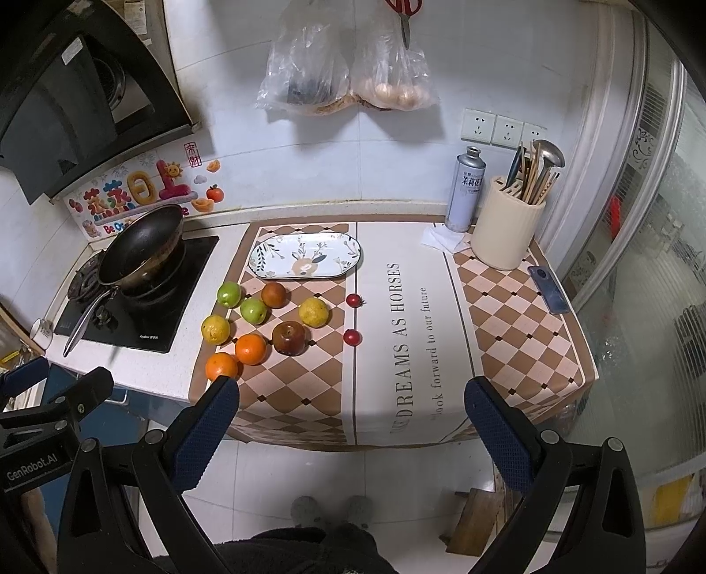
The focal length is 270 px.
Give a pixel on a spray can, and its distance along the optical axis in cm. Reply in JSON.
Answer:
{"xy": [463, 194], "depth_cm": 62.7}

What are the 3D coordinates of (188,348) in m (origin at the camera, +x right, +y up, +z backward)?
(-0.362, -0.107, -0.523)

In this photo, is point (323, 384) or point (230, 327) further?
point (230, 327)

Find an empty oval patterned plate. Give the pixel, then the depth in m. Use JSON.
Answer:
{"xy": [305, 262], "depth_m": 0.659}

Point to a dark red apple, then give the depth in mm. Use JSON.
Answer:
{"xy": [288, 338], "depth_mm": 477}

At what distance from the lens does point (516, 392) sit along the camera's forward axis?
0.429 metres

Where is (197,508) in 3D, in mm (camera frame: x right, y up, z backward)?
(-729, -990, -846)

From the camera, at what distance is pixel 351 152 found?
636 millimetres

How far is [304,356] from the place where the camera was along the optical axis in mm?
509

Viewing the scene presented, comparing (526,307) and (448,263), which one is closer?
(526,307)

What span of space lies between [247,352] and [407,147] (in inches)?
24.20

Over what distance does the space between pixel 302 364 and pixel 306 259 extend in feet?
0.909

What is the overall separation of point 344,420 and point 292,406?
9.6cm

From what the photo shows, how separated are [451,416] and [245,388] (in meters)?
0.388

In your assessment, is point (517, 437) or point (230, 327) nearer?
point (517, 437)

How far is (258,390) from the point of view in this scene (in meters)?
0.466

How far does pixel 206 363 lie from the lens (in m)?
0.455

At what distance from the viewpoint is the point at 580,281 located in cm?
63.1

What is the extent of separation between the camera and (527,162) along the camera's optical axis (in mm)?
464

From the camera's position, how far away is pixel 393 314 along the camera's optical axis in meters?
0.560
